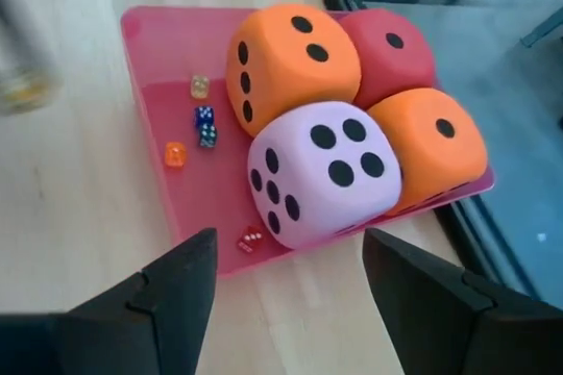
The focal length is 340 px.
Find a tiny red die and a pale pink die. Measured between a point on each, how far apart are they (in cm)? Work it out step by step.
Tiny red die: at (249, 241), depth ~ 25.2 cm
Pale pink die: at (323, 166), depth ~ 20.2 cm
Difference across the image ~ 7.0 cm
Depth difference = 25.2 - 20.2 = 5.0 cm
Straight-line distance = sqrt(difference across the image**2 + depth difference**2) = sqrt(7.0**2 + 5.0**2) = 8.6 cm
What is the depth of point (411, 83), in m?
0.265
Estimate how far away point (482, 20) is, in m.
2.405
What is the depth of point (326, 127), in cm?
21.3
